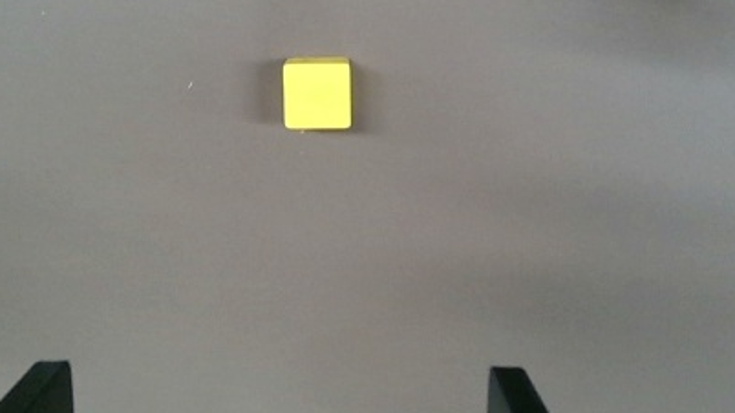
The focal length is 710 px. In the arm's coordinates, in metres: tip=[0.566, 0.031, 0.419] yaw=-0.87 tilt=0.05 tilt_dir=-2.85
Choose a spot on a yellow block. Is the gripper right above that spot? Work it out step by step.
Yellow block: pixel (319, 105)
Where the gripper would land: (324, 125)
Gap right in the image ≈ -0.004 m
Gap up in the image ≈ 0.015 m
Image right, in the arm's axes = (cos(yaw), sin(yaw)) = (cos(-0.87), sin(-0.87)) = (0.645, -0.764)
Image up, in the arm's axes = (-sin(yaw), cos(yaw)) = (0.764, 0.645)
Move = gap right × image right + gap up × image up = -0.004 × (0.645, -0.764) + 0.015 × (0.764, 0.645) = (0.009, 0.013) m
Goal = tip + move = (0.566, 0.031) + (0.009, 0.013) = (0.575, 0.044) m
Length of the move = √(0.009² + 0.013²) = 0.016 m
Lined up (within 0.02 m)? 0.016 < 0.02, so yes
